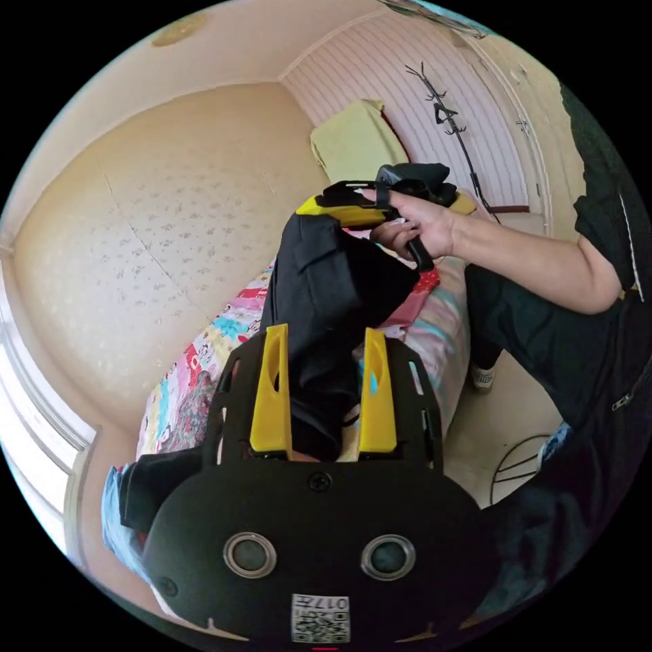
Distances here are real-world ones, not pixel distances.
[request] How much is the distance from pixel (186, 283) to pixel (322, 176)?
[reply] about 2.05m
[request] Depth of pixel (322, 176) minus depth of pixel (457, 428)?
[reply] about 1.33m
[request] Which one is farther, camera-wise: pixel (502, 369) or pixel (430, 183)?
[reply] pixel (502, 369)
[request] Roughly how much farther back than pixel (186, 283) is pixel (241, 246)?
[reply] about 0.26m
